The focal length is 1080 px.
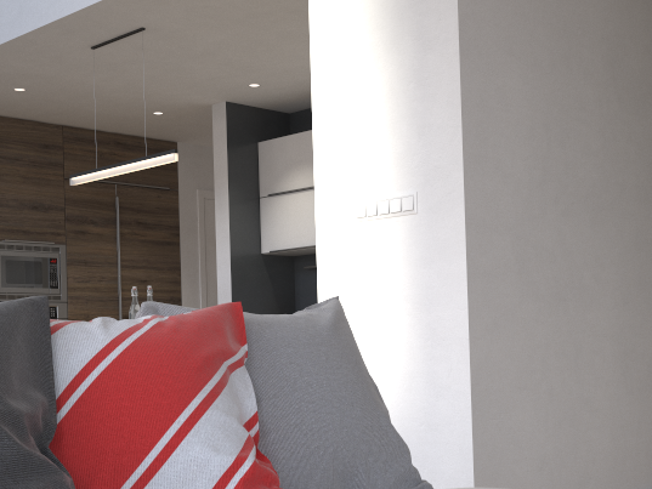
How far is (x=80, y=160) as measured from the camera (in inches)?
328

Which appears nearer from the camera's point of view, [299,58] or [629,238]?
[629,238]

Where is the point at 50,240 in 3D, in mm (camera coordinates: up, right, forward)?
(20, -2023, 8062)

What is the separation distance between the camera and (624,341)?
4.48 m

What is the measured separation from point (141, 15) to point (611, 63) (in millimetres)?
2461

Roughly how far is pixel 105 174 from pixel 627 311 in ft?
9.97

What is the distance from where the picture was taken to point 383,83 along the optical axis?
4.09m

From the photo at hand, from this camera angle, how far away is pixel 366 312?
4087 millimetres

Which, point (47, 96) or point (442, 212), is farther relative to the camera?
point (47, 96)

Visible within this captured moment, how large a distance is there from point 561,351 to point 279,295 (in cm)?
386

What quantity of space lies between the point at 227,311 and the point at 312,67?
253 cm

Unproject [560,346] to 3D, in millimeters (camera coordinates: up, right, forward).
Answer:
(-395, 910, 4128)

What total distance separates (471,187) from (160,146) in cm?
540

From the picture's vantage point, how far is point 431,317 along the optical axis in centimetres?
386

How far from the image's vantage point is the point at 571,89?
4335mm

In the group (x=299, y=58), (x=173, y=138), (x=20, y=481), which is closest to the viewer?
(x=20, y=481)

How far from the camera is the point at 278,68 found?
6.78 metres

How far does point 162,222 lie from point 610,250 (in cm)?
501

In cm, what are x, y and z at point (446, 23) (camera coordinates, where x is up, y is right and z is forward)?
(78, 43, 388)

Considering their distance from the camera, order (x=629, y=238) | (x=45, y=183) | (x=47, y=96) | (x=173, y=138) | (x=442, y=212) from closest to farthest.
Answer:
(x=442, y=212) → (x=629, y=238) → (x=47, y=96) → (x=45, y=183) → (x=173, y=138)

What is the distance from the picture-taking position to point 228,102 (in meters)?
7.62

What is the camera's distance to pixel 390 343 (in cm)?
399

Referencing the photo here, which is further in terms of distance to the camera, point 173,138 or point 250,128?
point 173,138
